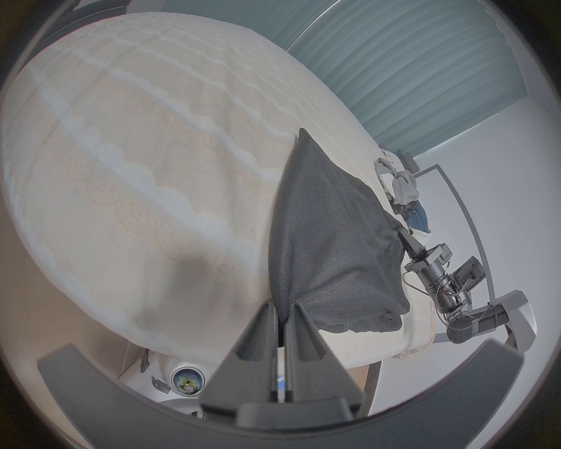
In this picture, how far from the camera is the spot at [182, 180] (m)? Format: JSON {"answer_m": 0.086}
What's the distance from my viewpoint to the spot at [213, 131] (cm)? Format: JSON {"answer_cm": 11.4}
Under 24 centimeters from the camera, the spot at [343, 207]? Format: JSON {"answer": true}
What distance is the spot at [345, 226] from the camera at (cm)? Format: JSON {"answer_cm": 14.5}
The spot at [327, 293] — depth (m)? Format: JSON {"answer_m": 0.114}
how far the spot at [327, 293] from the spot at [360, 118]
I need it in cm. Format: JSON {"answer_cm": 172.3}
